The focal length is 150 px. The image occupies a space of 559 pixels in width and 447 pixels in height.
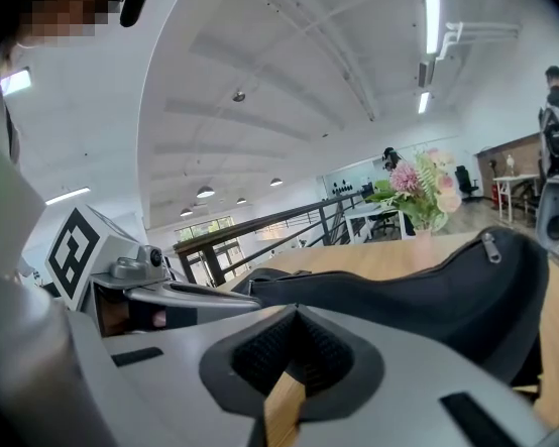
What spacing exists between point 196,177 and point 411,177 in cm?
579.7

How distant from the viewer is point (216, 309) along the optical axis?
0.321ft

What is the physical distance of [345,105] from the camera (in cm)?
352.1

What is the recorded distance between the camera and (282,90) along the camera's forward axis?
2.711 m

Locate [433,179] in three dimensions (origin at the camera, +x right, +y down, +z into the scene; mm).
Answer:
(255, -80, 178)

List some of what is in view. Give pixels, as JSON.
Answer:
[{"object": "bag", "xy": [417, 292]}]

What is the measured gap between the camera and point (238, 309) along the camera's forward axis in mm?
106

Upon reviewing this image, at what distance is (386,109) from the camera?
341.7 cm

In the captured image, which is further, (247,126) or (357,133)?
(357,133)

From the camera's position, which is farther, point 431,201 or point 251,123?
point 251,123

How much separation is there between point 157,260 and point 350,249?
2.317 ft

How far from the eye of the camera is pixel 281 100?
3.091 metres

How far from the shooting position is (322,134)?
5.149 meters

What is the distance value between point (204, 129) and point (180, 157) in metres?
1.107

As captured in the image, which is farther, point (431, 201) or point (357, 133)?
point (357, 133)

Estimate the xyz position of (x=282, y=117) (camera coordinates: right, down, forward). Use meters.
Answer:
(0.016, -2.948, 3.800)

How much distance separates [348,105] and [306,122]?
1.371 m

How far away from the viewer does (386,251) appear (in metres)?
0.506
